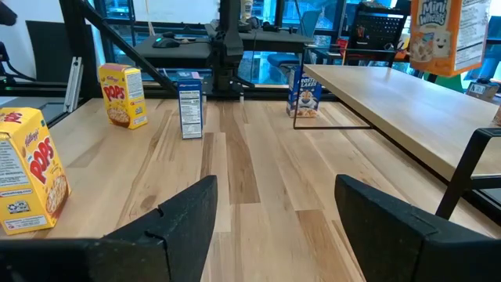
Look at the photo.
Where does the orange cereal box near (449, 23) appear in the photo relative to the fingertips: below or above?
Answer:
The orange cereal box near (449, 23) appears above the fingertips in the photo.
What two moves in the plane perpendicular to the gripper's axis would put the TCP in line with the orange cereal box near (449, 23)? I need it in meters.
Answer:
Go 0.216 m to the right and 0.082 m up.
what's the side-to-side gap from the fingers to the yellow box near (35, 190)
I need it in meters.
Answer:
That's 0.244 m to the left.
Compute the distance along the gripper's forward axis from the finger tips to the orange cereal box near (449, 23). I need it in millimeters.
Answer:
The orange cereal box near (449, 23): 228 mm.
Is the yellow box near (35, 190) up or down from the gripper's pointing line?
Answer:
In the end effector's frame, pointing straight at the yellow box near (35, 190) requires the gripper to move down.
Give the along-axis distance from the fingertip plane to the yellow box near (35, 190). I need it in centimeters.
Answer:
Approximately 13.4 cm.
